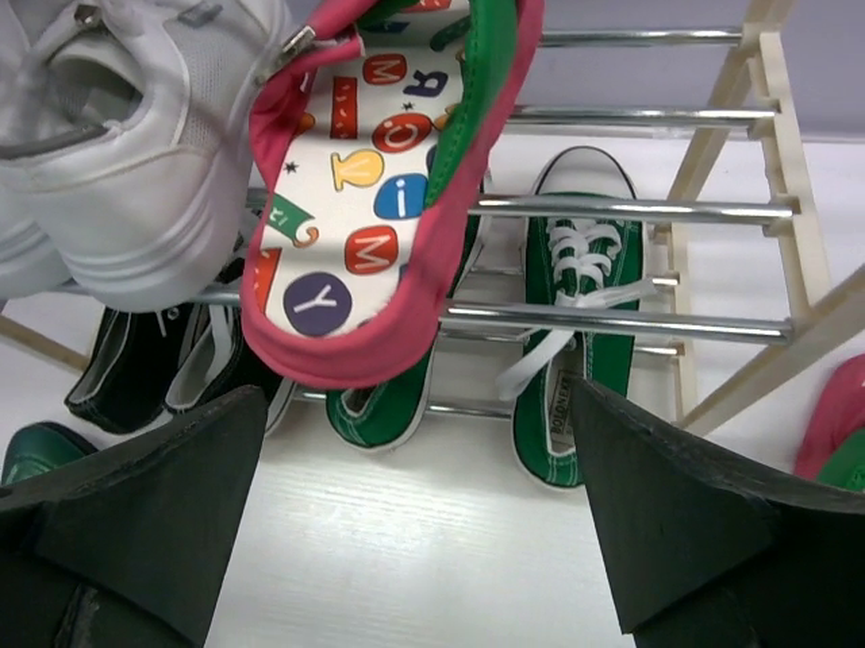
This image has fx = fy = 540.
Prompt: If the soft green sneaker seen at [380, 417] had been mistakenly moved to exactly where the pink-rimmed flip-flop seen at [839, 412] is, which way would it need to go back in the image, right or left?
Response: left

Prompt: The pink-rimmed flip-flop seen at [839, 412] would end up on which side, left or right, if the picture were turned through 180°?
Response: left

